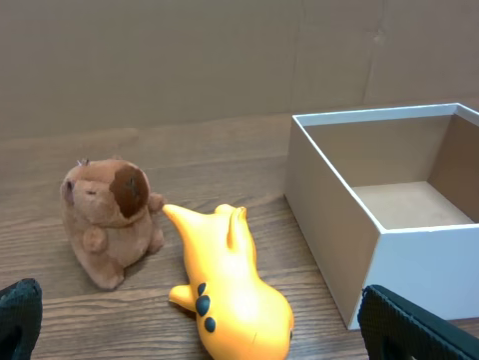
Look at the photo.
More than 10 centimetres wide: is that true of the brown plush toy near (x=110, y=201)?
No.
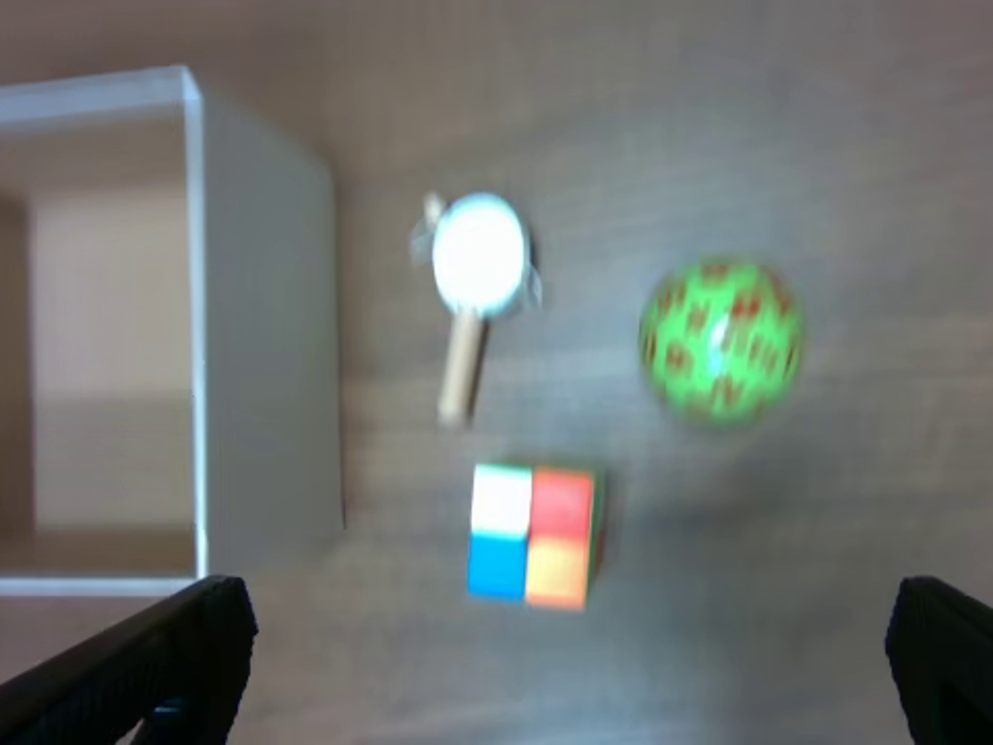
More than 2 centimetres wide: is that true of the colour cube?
Yes.
